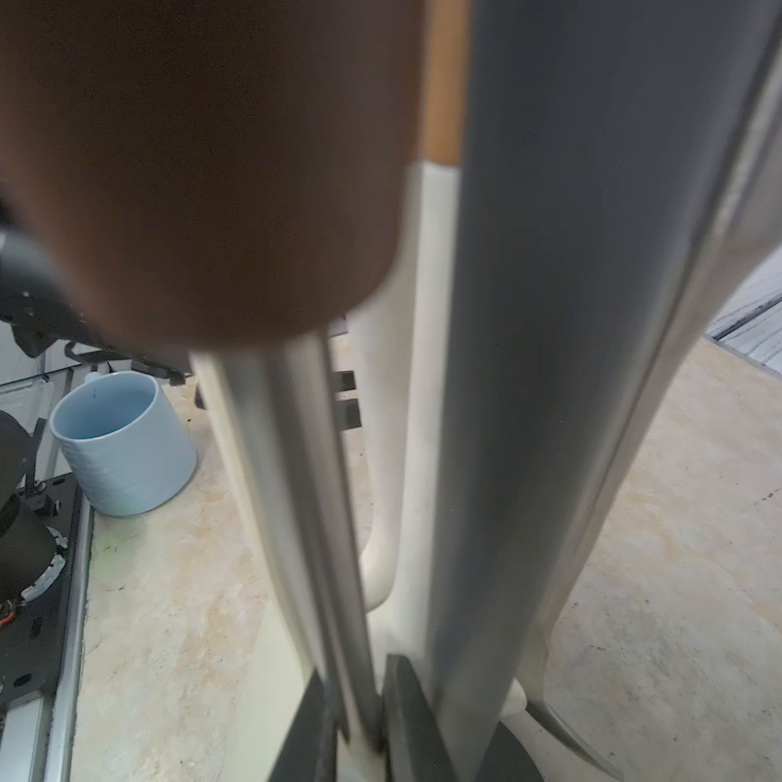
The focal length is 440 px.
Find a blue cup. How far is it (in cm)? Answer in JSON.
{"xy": [144, 465], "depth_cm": 37.1}
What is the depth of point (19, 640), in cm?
30.9
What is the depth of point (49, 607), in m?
0.323
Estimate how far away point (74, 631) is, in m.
0.319
